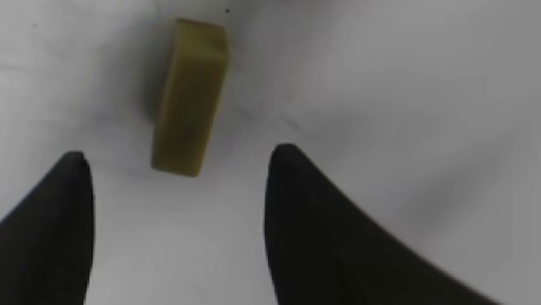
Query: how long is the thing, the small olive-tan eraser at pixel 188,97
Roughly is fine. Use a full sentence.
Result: The longest measurement of the small olive-tan eraser at pixel 188,97 is around 4 centimetres.
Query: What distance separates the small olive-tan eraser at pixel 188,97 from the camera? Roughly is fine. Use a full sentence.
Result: Relative to the camera, the small olive-tan eraser at pixel 188,97 sits at a depth of 13 centimetres.
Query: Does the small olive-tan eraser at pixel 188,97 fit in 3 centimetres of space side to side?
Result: yes
